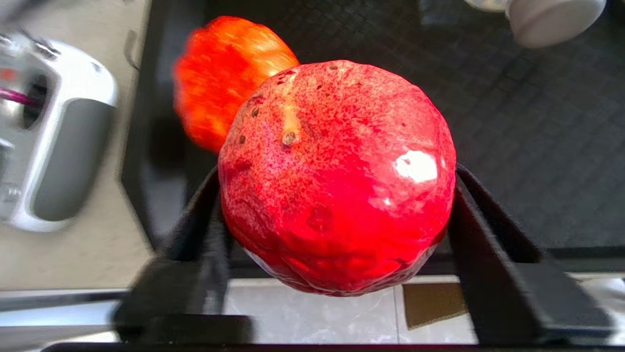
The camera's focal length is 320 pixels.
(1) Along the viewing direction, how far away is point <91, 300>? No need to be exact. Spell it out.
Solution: Two hundred sixty millimetres
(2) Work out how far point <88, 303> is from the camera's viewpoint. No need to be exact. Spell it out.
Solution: Two hundred fifty-seven millimetres
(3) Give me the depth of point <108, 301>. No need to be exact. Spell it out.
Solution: Two hundred sixty millimetres
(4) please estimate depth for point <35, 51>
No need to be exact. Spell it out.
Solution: Two hundred sixty millimetres
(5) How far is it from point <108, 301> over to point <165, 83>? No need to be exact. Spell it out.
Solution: One hundred eighty-eight millimetres
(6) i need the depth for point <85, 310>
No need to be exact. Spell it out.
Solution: Two hundred fifty-two millimetres
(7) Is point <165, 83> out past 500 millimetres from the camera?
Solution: No
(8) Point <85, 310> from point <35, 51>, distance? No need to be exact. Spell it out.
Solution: Two hundred seventeen millimetres
